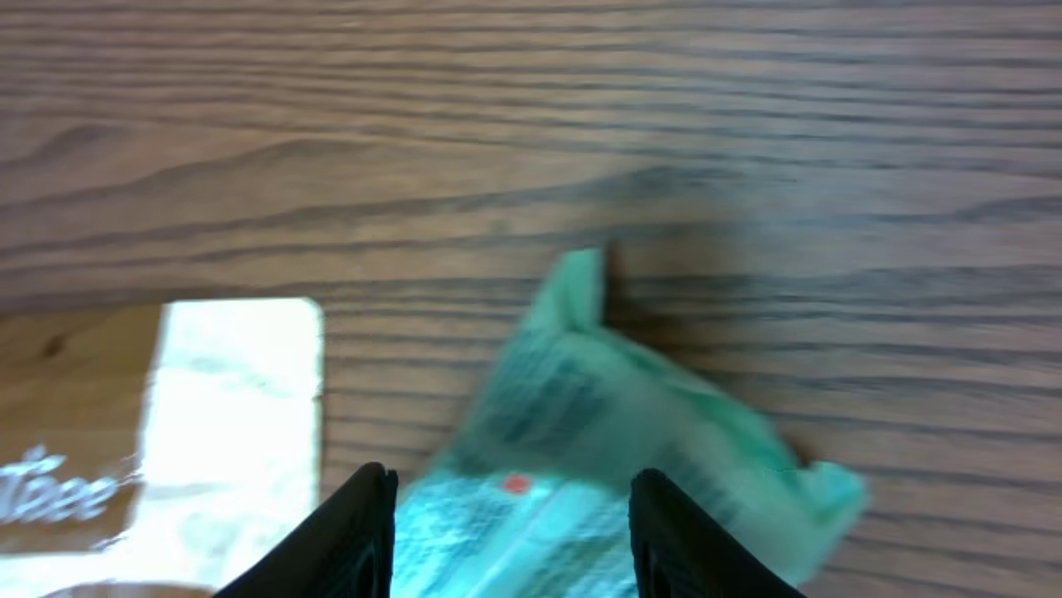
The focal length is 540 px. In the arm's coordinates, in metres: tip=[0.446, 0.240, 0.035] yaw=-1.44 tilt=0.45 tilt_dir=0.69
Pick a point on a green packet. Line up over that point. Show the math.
Green packet: pixel (591, 412)
Going straight down, the gripper lands at: (547, 460)
Offset right in the image: about 0.009 m
Offset up in the image: about 0.011 m
Image right, in the arm's axes = (cos(yaw), sin(yaw)) = (cos(-1.44), sin(-1.44)) = (0.130, -0.991)
Image up, in the arm's axes = (-sin(yaw), cos(yaw)) = (0.991, 0.130)
Move = offset right * image right + offset up * image up = 0.009 * (0.130, -0.991) + 0.011 * (0.991, 0.130) = (0.012, -0.007) m
Goal = tip + move = (0.446, 0.240) + (0.012, -0.007) = (0.458, 0.233) m
Length of the move = sqrt(0.012^2 + (-0.007)^2) = 0.014 m
Lined up before the move (within 0.02 m)? 0.014 < 0.02, so yes
